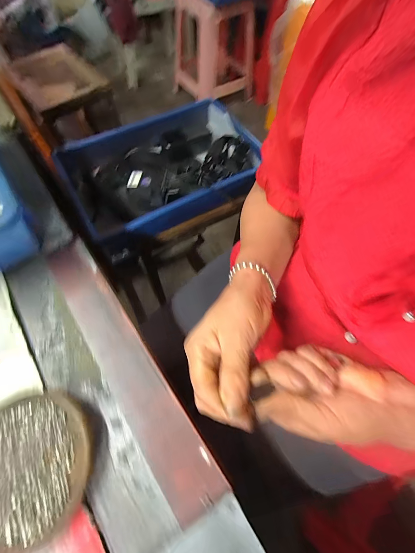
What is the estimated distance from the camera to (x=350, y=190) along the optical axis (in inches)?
7.73

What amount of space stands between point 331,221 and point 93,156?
56.4 centimetres

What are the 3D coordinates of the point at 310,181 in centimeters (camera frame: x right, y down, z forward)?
(8.6, -7.9, 21.2)

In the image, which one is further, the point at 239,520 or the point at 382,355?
the point at 382,355

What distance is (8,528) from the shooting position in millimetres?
201

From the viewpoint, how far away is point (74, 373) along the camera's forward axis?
0.263m

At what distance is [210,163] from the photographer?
59.0cm

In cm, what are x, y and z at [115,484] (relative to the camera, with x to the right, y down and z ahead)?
(-8.1, 18.3, 22.3)

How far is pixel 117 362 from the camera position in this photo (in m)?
0.264

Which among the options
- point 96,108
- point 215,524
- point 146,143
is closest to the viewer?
point 215,524

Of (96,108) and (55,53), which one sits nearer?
(55,53)

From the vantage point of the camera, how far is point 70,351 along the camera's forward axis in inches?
10.77

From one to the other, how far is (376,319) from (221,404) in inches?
6.01

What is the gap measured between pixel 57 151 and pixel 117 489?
0.592 m

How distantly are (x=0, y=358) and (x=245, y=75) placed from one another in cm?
167.2

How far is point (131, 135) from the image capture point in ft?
1.876

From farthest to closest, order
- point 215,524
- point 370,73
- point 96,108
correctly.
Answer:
point 96,108
point 215,524
point 370,73

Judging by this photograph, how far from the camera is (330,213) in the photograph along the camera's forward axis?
0.214m

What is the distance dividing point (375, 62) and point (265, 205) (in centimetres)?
19.6

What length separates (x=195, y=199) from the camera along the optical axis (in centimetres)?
50.9

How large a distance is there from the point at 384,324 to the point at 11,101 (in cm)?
112.3

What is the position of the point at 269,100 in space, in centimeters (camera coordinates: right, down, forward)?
(34.1, -96.8, 139.3)

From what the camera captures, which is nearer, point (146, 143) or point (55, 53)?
point (146, 143)
